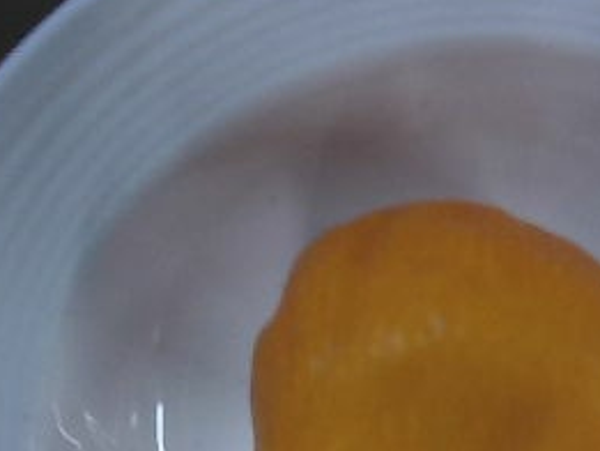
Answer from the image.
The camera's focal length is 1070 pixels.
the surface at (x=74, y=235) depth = 19.6 centimetres
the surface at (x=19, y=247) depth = 19.4 centimetres
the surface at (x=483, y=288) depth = 18.9 centimetres
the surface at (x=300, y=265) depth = 21.0 centimetres
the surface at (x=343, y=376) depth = 18.8 centimetres
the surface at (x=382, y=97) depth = 19.7 centimetres
